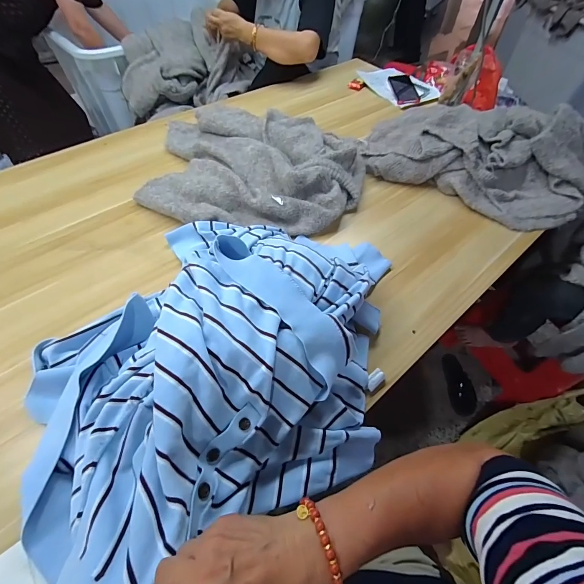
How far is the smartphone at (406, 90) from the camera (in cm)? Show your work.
Opposite edges: (398, 75), (410, 105)
Real size across the line of sight ≈ 11.5 cm
Apparent size = √((410 - 398)² + (105 - 75)²) = 32 px
Focal length ≈ 310 px
Distance = focal length × real size / apparent size = 310 × 11.5 / 32 = 111.4 cm
